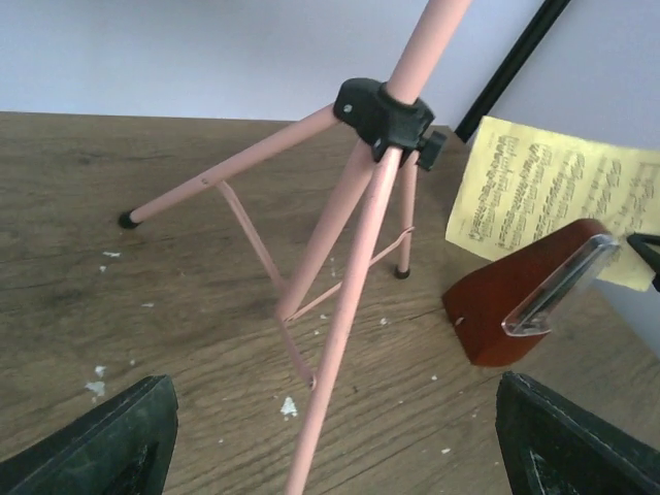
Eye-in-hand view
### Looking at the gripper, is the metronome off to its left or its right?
Right

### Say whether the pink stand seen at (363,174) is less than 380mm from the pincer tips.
Yep

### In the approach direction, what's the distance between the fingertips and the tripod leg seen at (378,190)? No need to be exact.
153mm

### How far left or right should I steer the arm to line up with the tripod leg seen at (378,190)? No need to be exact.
Right 25mm

